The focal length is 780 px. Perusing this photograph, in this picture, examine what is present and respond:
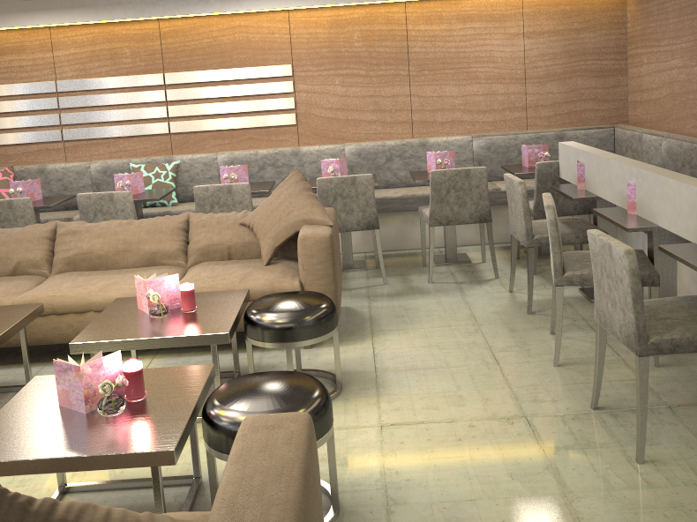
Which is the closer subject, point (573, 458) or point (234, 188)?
point (573, 458)

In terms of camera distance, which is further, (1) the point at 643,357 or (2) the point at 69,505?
(1) the point at 643,357

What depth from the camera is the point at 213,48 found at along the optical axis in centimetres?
634

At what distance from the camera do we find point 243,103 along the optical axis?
6.43 meters

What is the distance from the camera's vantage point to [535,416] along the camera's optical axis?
322 centimetres

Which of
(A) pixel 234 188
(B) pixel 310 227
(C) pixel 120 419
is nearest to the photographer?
(C) pixel 120 419

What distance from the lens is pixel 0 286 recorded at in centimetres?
434

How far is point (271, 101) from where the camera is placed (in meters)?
6.43

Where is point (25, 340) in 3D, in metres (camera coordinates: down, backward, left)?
(0.38, -3.83, 1.56)

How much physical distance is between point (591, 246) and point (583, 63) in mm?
3841

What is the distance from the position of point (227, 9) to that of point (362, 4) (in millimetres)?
1101

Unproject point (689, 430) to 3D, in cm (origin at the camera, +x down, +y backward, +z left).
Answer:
(64, -302, -129)

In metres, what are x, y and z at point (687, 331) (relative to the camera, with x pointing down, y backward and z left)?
(0.24, -2.75, -1.18)

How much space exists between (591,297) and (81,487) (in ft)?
9.89

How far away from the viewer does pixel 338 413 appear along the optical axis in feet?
11.1

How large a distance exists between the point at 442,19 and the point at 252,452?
5.23 meters

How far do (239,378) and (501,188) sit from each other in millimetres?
3859

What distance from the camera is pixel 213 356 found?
332 cm

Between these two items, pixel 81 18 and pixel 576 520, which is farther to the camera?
pixel 81 18

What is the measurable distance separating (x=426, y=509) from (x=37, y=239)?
2.97 m

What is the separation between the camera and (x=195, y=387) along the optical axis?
2682mm

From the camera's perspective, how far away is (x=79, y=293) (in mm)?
4105

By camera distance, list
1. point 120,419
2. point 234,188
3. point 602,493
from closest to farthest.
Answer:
point 120,419 → point 602,493 → point 234,188
